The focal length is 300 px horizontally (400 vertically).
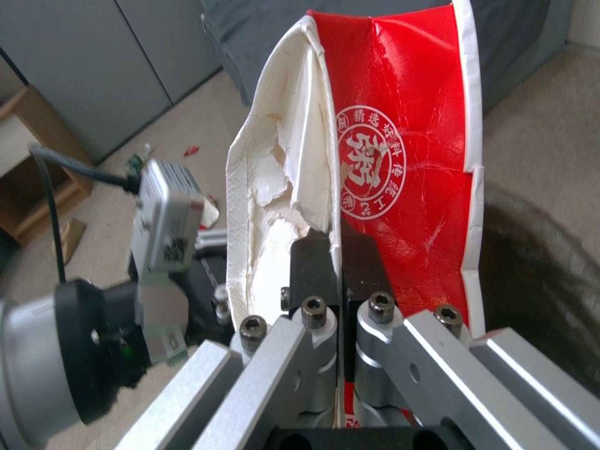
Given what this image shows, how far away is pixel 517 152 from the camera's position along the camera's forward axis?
2.383 ft

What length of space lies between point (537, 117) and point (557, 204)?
0.23 m

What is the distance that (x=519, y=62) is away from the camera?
791 millimetres

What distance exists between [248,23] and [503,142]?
0.81 metres

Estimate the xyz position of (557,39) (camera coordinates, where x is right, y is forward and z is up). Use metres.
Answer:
(0.711, 0.829, 0.385)

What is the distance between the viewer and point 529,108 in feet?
2.57

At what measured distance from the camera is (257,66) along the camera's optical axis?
2.540 feet

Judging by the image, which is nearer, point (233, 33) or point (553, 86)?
point (553, 86)

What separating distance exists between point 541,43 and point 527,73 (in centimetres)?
6.0

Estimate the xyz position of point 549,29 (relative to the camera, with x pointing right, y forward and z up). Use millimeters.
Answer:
(660, 795, 389)

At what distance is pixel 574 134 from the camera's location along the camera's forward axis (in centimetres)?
69.0

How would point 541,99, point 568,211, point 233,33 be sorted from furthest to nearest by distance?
point 233,33 > point 541,99 > point 568,211

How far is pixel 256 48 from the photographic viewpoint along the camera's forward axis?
33.47 inches

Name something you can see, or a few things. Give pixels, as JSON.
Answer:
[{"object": "wrapper", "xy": [388, 157]}]

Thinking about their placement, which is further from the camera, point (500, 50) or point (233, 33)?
point (233, 33)

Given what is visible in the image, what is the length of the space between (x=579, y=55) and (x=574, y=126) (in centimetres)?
23.6

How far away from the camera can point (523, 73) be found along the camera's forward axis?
0.82m

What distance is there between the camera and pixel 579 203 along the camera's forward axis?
601 mm
